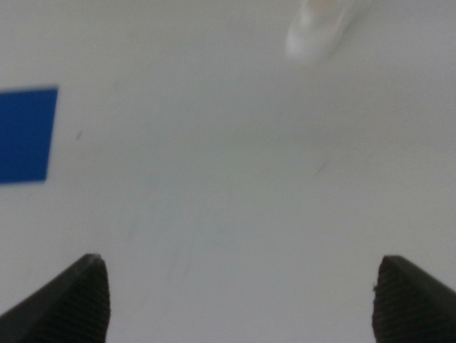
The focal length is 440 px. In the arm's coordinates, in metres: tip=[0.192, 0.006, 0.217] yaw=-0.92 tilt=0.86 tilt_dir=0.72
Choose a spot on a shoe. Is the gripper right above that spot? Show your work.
Shoe: pixel (325, 21)
Going straight down, the gripper lands: below the picture
Error right in the picture: about 0.080 m
Error up in the picture: about 0.302 m
Picture right, in the arm's axes = (cos(yaw), sin(yaw)) = (cos(-0.92), sin(-0.92)) = (0.606, -0.796)
Picture up, in the arm's axes = (-sin(yaw), cos(yaw)) = (0.796, 0.606)
Move = error right * picture right + error up * picture up = 0.080 * (0.606, -0.796) + 0.302 * (0.796, 0.606) = (0.289, 0.119) m
Goal = tip + move = (0.192, 0.006) + (0.289, 0.119) = (0.481, 0.125) m
Distance to move = sqrt(0.289^2 + 0.119^2) = 0.313 m
Lined up (within 0.02 m)? 0.313 >= 0.02, so no
